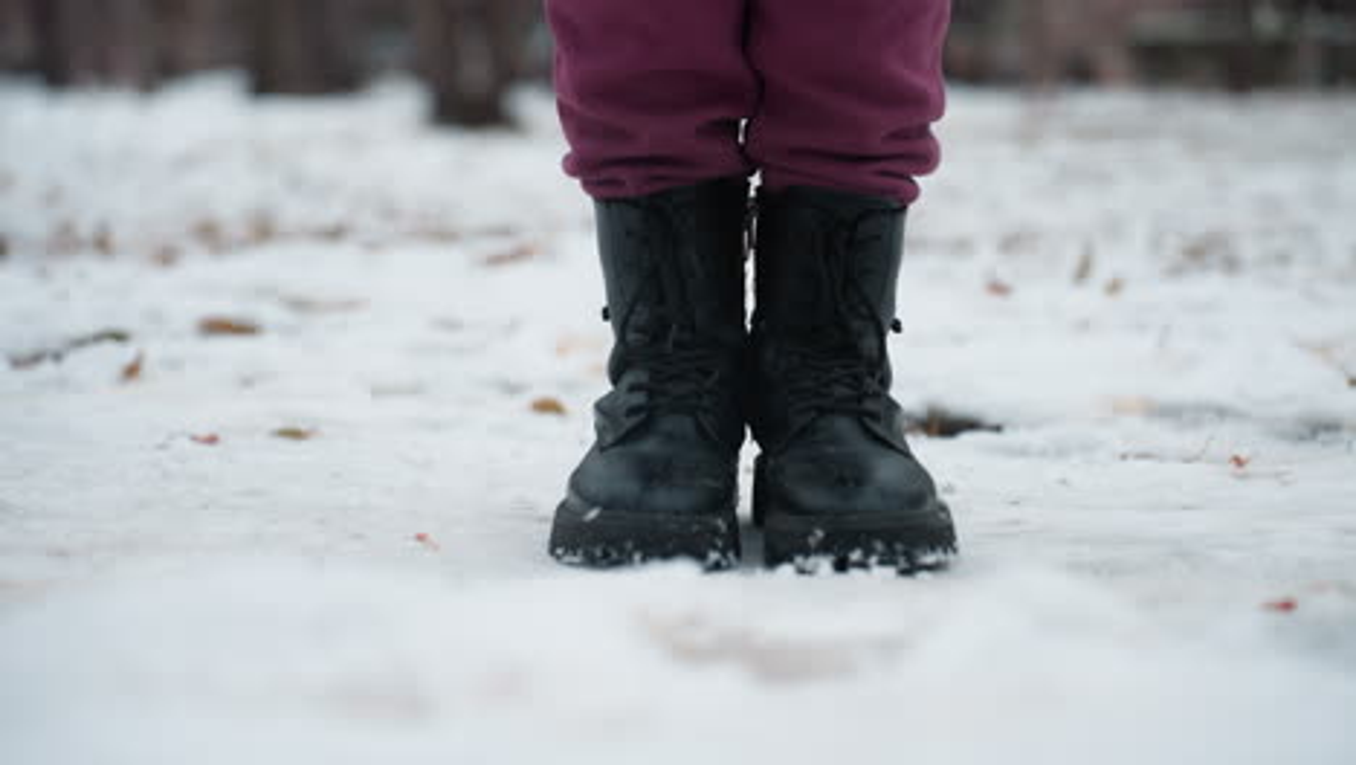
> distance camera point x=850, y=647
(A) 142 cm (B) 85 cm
(B)
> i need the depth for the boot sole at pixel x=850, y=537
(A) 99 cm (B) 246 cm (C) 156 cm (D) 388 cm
(A)
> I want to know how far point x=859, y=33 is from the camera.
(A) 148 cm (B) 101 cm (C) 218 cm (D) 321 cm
(B)
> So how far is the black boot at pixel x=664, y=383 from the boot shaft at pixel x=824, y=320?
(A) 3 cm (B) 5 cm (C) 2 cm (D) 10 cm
(D)
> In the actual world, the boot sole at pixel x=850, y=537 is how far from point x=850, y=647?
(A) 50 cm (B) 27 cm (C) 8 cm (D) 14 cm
(D)
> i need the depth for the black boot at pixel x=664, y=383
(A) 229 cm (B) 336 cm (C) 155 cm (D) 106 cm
(D)
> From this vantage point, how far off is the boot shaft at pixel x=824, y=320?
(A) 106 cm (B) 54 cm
(A)
